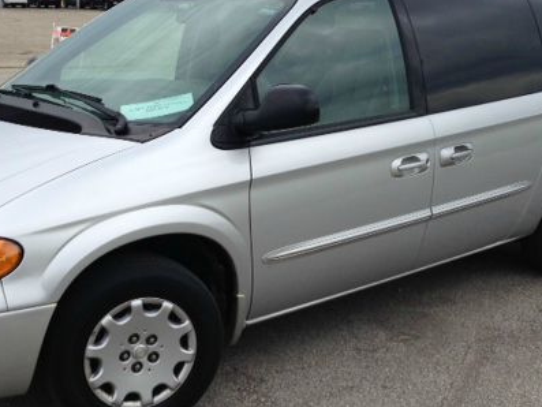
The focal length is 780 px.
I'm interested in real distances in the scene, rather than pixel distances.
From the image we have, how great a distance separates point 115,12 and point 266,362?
6.64 ft

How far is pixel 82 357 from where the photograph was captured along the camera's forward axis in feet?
9.04

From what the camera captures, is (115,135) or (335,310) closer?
(115,135)

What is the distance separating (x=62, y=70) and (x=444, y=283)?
255cm

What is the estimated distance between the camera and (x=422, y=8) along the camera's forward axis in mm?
3869

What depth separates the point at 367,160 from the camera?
3.49 meters

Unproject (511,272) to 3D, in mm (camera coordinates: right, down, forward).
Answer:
(1497, 431, 4996)

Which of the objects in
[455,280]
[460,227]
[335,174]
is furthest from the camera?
[455,280]

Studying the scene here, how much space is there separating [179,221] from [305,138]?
28.8 inches

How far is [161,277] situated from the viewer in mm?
2849

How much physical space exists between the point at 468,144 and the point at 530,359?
107 centimetres

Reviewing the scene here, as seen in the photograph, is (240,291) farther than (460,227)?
No

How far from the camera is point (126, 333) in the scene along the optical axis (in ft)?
9.34

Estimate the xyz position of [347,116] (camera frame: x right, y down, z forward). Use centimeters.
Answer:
(34, -38, 351)

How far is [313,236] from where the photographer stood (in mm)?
3375

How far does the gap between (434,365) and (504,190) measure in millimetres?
1089

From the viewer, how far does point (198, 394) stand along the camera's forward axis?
310 centimetres

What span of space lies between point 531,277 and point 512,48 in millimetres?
1467

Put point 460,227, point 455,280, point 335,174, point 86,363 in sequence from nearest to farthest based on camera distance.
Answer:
point 86,363, point 335,174, point 460,227, point 455,280

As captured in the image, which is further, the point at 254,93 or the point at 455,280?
the point at 455,280

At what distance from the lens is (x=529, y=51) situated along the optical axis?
14.2 feet

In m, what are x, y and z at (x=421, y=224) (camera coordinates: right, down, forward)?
(0.72, 0.10, 3.81)

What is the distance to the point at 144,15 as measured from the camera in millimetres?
3988
